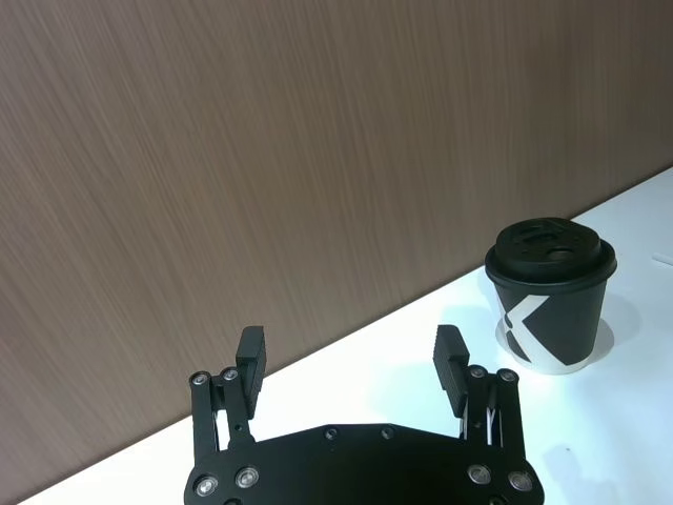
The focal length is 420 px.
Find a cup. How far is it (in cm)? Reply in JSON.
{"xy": [550, 265], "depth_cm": 28.7}
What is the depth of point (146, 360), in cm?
37.3
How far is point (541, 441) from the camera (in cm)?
28.5
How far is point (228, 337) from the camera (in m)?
0.401
